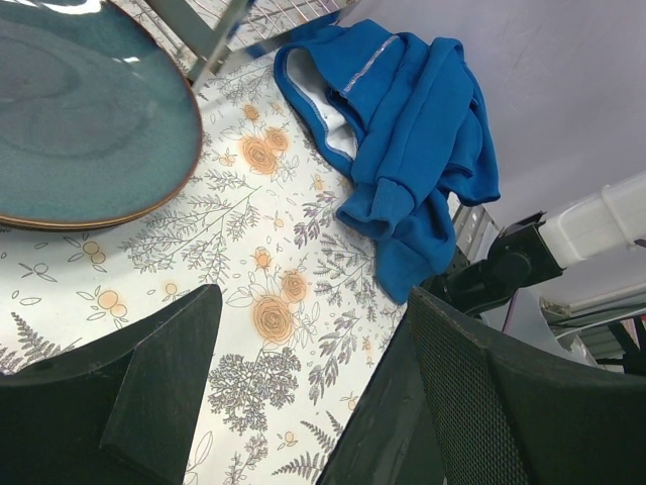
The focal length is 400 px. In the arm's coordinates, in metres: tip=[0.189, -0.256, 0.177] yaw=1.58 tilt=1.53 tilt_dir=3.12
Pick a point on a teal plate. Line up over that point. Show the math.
Teal plate: at (102, 121)
Going straight down, the gripper lands at: (152, 388)
Offset right in the picture ≈ -0.090 m
Offset up in the picture ≈ 0.161 m
Picture right, in the arm's axes = (cos(yaw), sin(yaw)) = (cos(1.58), sin(1.58)) = (-0.009, 1.000)
Picture up, in the arm's axes = (-sin(yaw), cos(yaw)) = (-1.000, -0.009)
Move = offset right × picture right + offset up × picture up = -0.090 × (-0.009, 1.000) + 0.161 × (-1.000, -0.009) = (-0.160, -0.091) m
New position = tip + move = (0.189, -0.256) + (-0.160, -0.091) = (0.029, -0.347) m
Length of the move = √((-0.160)² + (-0.091)²) = 0.184 m
Already lined up (within 0.02 m)? 0.184 ≥ 0.02, so no
